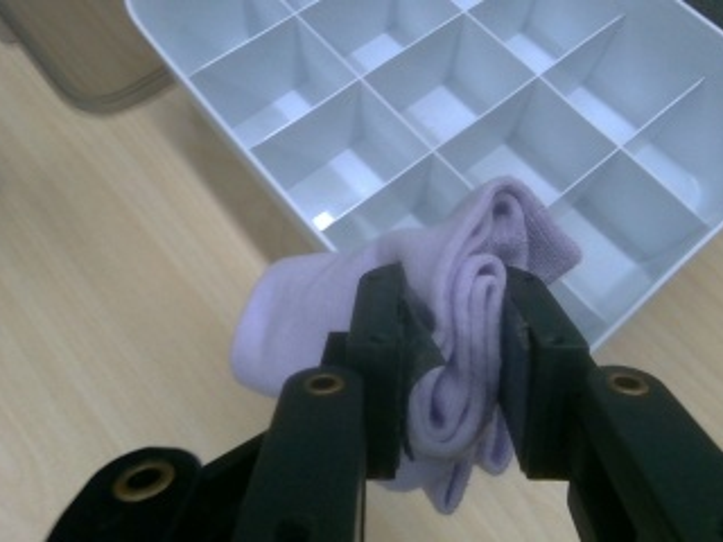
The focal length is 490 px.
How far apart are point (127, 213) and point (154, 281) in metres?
0.050

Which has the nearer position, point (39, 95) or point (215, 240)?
point (215, 240)

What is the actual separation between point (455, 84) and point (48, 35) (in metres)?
0.288

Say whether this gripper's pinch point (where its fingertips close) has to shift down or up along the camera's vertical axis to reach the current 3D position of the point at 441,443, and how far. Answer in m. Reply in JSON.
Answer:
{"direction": "down", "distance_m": 0.023}

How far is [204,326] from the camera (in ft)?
0.950

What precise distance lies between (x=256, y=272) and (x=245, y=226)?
3.1 centimetres

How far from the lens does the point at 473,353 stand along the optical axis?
0.085m

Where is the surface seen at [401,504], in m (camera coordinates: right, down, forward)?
(0.021, 0.121, 0.253)

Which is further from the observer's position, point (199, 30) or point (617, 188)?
point (199, 30)

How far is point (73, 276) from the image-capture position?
0.304m

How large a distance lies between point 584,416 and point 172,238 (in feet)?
0.938

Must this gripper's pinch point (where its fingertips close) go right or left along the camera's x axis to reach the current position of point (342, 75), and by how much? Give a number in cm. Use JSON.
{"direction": "left", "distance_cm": 2.8}

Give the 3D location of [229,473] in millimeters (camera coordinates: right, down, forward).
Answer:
(-17, 26, 63)

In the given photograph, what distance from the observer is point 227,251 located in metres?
0.304

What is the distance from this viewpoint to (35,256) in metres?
0.310

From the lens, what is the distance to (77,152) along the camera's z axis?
33.2cm

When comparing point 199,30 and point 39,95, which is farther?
point 39,95

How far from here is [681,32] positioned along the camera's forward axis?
0.851 ft

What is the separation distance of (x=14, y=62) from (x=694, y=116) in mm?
449

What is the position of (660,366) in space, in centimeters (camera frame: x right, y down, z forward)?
(17.0, 5.5, 26.6)

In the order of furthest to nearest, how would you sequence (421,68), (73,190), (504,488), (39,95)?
(39,95), (73,190), (421,68), (504,488)

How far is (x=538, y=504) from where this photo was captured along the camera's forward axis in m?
0.249

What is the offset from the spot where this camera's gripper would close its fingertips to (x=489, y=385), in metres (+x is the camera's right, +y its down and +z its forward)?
(0.005, 0.014, -0.026)

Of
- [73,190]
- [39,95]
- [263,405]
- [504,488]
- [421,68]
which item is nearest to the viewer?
[504,488]

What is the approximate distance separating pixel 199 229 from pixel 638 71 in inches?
11.37

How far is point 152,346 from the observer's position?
0.944ft

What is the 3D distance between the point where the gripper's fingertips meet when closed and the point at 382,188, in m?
0.149
